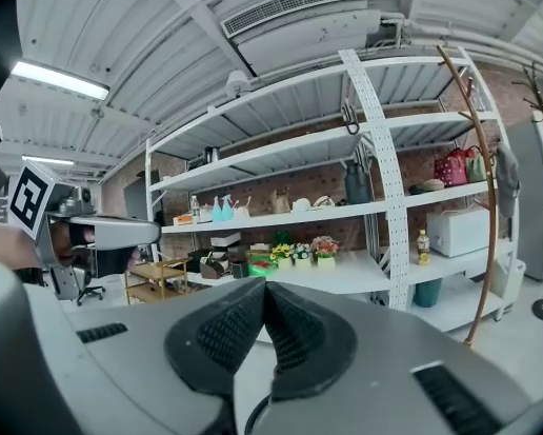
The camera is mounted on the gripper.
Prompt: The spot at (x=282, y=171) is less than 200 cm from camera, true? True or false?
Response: True.

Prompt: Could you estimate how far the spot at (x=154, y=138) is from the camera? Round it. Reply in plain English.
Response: From where the picture was taken, the spot at (x=154, y=138) is about 220 cm away.

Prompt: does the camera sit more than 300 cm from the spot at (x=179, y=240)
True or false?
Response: False.

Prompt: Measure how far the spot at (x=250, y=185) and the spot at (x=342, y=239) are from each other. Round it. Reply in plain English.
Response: Taking depth into account, the spot at (x=250, y=185) and the spot at (x=342, y=239) are 106 cm apart.

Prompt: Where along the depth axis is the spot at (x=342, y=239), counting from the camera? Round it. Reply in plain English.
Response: From where the picture was taken, the spot at (x=342, y=239) is about 142 cm away.

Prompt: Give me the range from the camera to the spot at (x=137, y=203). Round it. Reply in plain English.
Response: The camera sees the spot at (x=137, y=203) at a depth of 189 cm.

